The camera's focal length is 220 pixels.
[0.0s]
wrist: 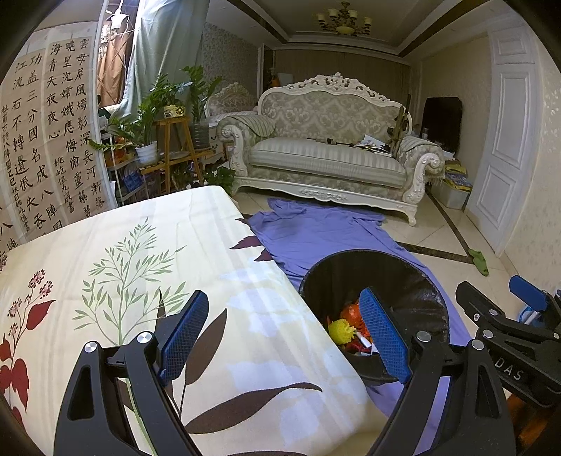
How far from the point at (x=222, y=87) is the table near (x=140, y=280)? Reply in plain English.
Around 149.9 inches, point to point.

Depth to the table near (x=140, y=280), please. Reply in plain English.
I'd say 9.3 inches.

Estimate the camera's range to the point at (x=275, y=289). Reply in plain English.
Approximately 9.6 inches.

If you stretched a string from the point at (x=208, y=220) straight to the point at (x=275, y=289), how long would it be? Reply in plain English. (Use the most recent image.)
I'd say 7.5 inches.

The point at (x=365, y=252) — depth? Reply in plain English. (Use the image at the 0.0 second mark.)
16.3 inches from the camera.

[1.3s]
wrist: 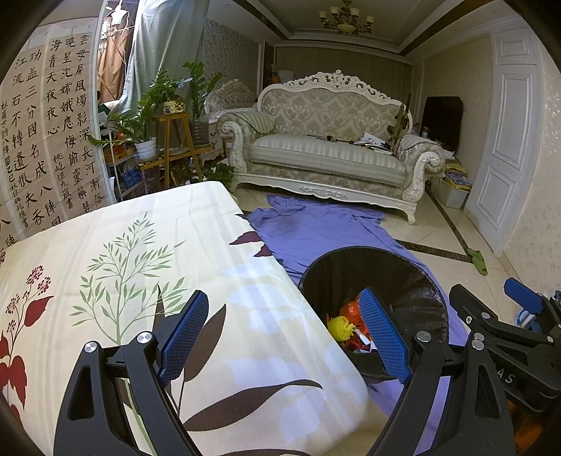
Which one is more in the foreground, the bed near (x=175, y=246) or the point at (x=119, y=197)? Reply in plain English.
That's the bed near (x=175, y=246).

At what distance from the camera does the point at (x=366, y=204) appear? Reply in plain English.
The depth is 67.6 inches.

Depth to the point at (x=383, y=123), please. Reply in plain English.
69.0 inches from the camera.

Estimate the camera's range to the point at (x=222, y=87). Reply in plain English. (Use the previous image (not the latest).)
114.6 inches.

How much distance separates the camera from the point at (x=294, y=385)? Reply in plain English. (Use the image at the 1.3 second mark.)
Around 5.9 inches.

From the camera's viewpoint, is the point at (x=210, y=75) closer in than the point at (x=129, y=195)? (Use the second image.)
no

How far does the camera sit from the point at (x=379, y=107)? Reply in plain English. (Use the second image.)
The camera is 68.4 inches from the point at (x=379, y=107).

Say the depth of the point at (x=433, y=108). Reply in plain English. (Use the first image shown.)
I'd say 101.5 inches.

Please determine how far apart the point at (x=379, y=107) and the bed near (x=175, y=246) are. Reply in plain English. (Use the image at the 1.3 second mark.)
About 89.0 inches, straight-line.

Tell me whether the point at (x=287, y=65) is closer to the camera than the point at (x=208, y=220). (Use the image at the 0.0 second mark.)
no

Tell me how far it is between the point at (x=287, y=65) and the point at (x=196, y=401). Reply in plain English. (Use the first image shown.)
About 234.2 inches apart.

